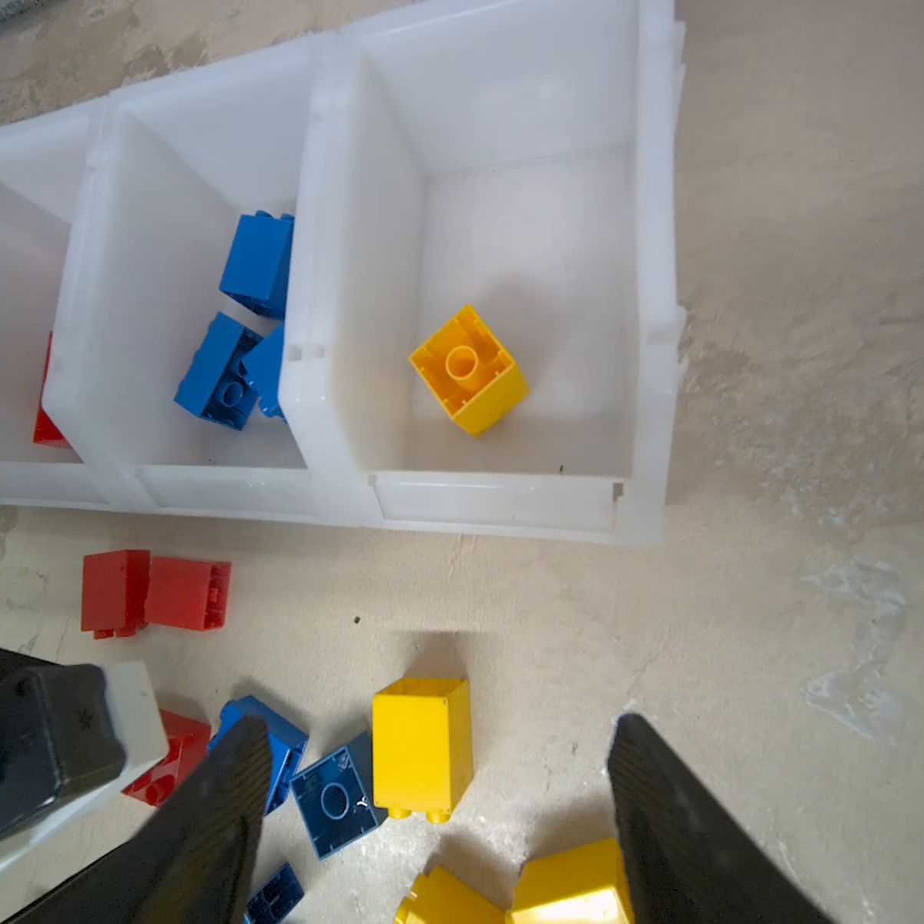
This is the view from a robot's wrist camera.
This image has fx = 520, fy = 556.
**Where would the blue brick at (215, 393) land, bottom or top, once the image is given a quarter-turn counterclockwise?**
bottom

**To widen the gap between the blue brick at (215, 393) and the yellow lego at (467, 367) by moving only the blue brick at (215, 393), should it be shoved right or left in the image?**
left

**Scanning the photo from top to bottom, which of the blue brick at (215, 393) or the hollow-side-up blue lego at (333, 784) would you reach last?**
the hollow-side-up blue lego

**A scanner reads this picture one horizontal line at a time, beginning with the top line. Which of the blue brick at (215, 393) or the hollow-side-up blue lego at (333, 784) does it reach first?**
the blue brick

